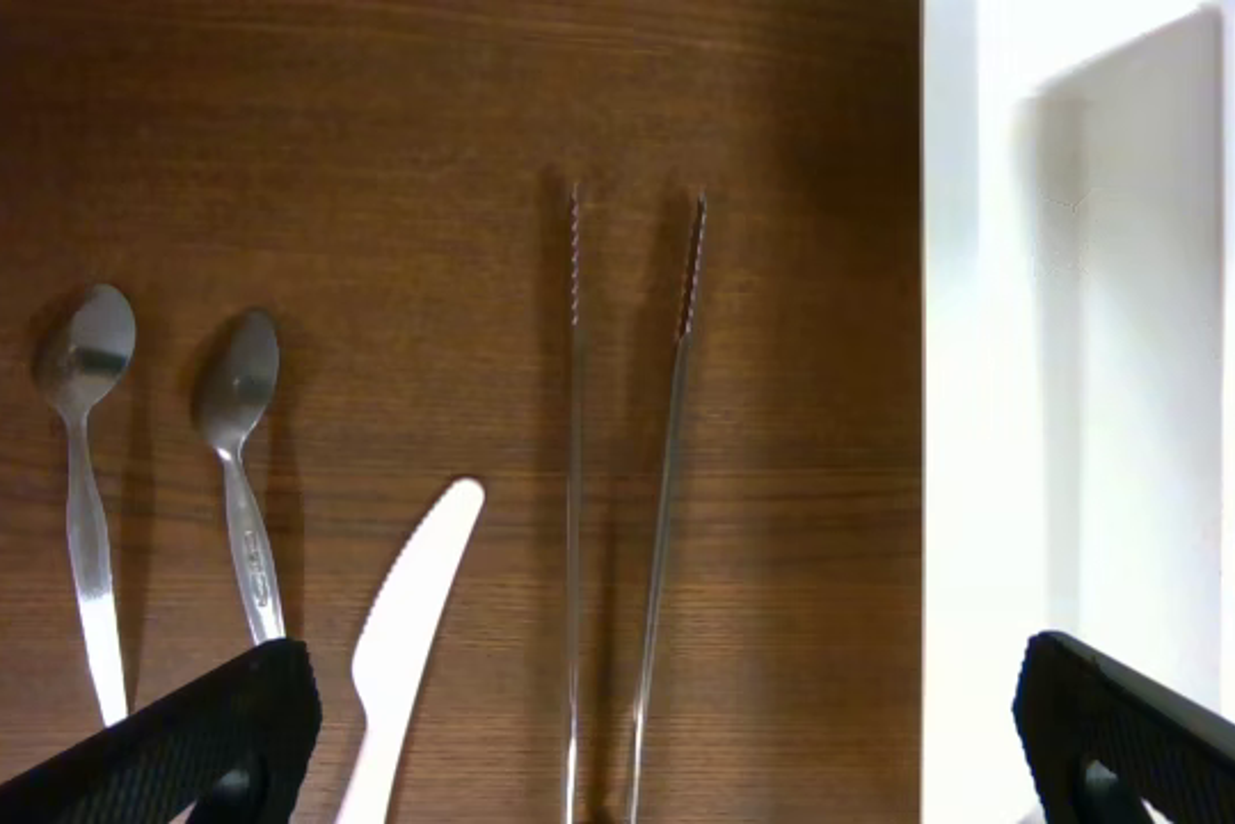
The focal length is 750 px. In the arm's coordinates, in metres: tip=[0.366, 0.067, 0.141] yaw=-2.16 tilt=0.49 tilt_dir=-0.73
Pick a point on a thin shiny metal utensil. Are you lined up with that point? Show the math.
Thin shiny metal utensil: pixel (698, 232)
Going straight down, the gripper lands at: (635, 530)
Error right in the image ~ 0.020 m
Error up in the image ~ 0.099 m
Image right, in the arm's axes = (cos(yaw), sin(yaw)) = (cos(-2.16), sin(-2.16)) = (-0.556, -0.831)
Image up, in the arm's axes = (-sin(yaw), cos(yaw)) = (0.831, -0.556)
Move = error right * image right + error up * image up = 0.020 * (-0.556, -0.831) + 0.099 * (0.831, -0.556) = (0.071, -0.072) m
Goal = tip + move = (0.366, 0.067) + (0.071, -0.072) = (0.437, -0.005) m
Distance to move = sqrt(0.071**2 + (-0.072)**2) = 0.101 m
Lined up (within 0.02 m)? 0.101 >= 0.02, so no
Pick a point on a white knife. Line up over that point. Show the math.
White knife: pixel (399, 632)
Going straight down, the gripper lands at: (635, 530)
Error right in the image ~ -0.076 m
Error up in the image ~ -0.033 m
Image right, in the arm's axes = (cos(yaw), sin(yaw)) = (cos(-2.16), sin(-2.16)) = (-0.556, -0.831)
Image up, in the arm's axes = (-sin(yaw), cos(yaw)) = (0.831, -0.556)
Move = error right * image right + error up * image up = -0.076 * (-0.556, -0.831) + (-0.033) * (0.831, -0.556) = (0.015, 0.082) m
Goal = tip + move = (0.366, 0.067) + (0.015, 0.082) = (0.381, 0.149) m
Distance to move = sqrt(0.015**2 + 0.082**2) = 0.083 m
Lined up already (within 0.02 m)? 0.083 >= 0.02, so no
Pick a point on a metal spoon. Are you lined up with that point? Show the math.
Metal spoon: pixel (236, 387)
Going straight down, the gripper lands at: (635, 530)
Error right in the image ~ -0.127 m
Error up in the image ~ 0.045 m
Image right, in the arm's axes = (cos(yaw), sin(yaw)) = (cos(-2.16), sin(-2.16)) = (-0.556, -0.831)
Image up, in the arm's axes = (-sin(yaw), cos(yaw)) = (0.831, -0.556)
Move = error right * image right + error up * image up = -0.127 * (-0.556, -0.831) + 0.045 * (0.831, -0.556) = (0.108, 0.081) m
Goal = tip + move = (0.366, 0.067) + (0.108, 0.081) = (0.474, 0.148) m
Distance to move = sqrt(0.108**2 + 0.081**2) = 0.135 m
Lined up (within 0.02 m)? 0.135 >= 0.02, so no
